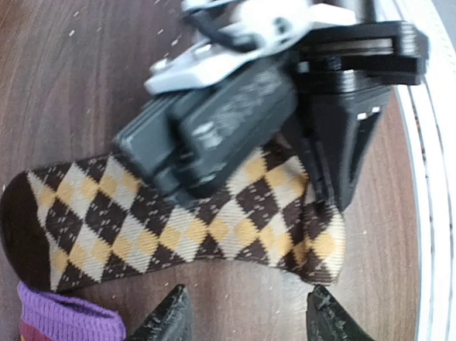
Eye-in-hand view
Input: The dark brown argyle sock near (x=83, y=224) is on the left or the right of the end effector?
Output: Left.
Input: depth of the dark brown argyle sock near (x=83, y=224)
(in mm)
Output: Roughly 133 mm.
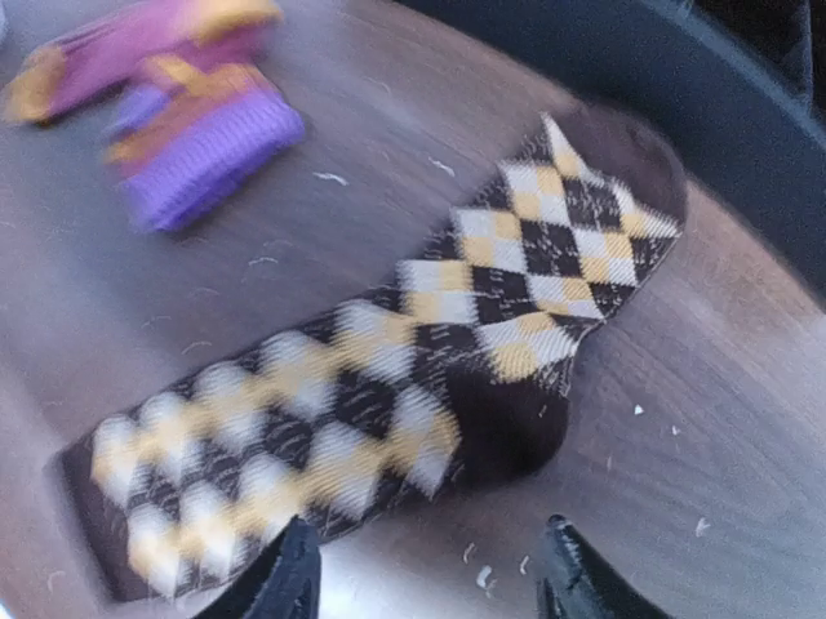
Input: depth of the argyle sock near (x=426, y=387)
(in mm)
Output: Roughly 155 mm.
